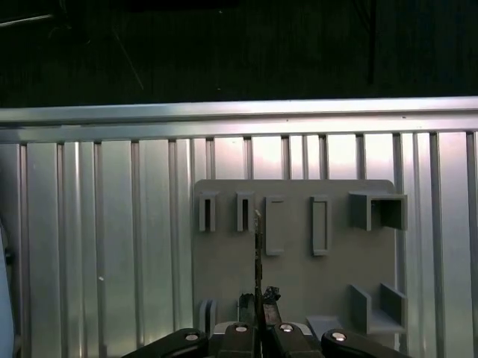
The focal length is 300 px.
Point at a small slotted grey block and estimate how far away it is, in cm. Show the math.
Position in the image: (208, 197)
Edge pixels: (206, 230), (208, 191)
Span in pixels = √((208 − 206)² + (230 − 191)²) = 39 px
Physical span ≈ 3.9 cm
Depth = focal length × physical span / span in pixels = 300 × 3.9 / 39 = 30.0 cm
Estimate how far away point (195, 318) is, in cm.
30.5
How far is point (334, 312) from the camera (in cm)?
30.3
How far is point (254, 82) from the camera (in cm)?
111.4
